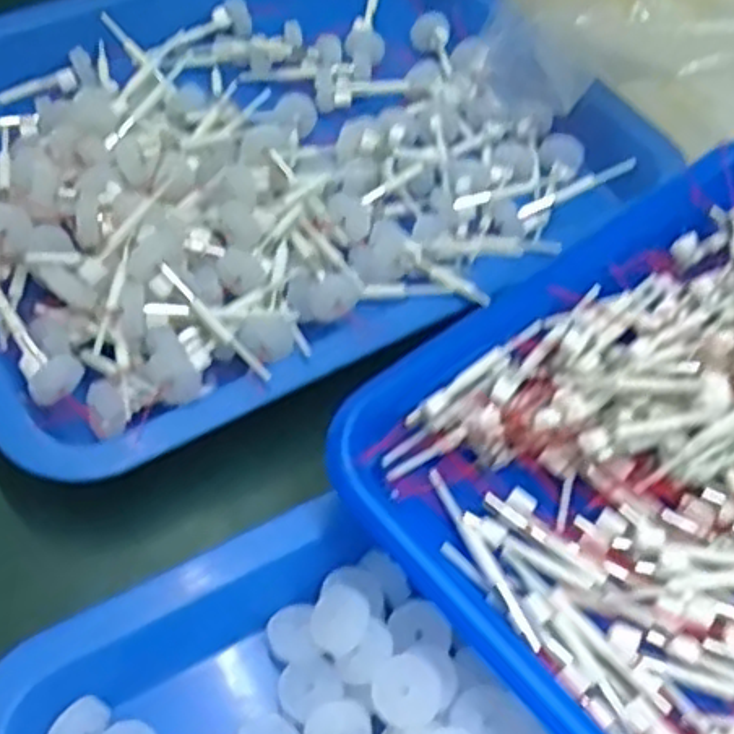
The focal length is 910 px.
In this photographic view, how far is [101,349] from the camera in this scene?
33.9cm

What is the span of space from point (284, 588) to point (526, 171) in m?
0.241

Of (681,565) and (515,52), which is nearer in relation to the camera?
(681,565)

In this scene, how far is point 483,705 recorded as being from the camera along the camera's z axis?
282mm

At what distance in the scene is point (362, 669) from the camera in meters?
0.287

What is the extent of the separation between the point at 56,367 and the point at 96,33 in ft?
0.716

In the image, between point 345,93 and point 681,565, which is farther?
point 345,93

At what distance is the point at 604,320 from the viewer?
1.071 feet

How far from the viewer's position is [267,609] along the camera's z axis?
0.307 m

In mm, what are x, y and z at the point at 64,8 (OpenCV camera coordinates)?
(-153, -181, 450)

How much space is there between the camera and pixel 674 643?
279 millimetres

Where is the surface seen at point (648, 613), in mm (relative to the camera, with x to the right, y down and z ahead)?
(86, 76, 284)

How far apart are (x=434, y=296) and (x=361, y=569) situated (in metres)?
0.116

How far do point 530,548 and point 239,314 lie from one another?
14.1 centimetres

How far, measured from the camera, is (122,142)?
384 millimetres

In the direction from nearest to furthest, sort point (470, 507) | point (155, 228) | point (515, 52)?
point (470, 507) → point (155, 228) → point (515, 52)

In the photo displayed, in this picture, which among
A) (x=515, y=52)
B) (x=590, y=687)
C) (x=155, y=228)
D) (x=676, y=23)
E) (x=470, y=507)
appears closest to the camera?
(x=590, y=687)

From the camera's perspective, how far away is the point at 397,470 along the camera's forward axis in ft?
0.999

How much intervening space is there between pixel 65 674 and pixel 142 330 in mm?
126

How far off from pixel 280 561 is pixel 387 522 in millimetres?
45

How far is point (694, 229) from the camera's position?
0.361m

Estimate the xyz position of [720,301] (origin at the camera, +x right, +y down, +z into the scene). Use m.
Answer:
(0.127, -0.024, 0.336)

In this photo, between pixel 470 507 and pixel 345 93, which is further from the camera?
pixel 345 93
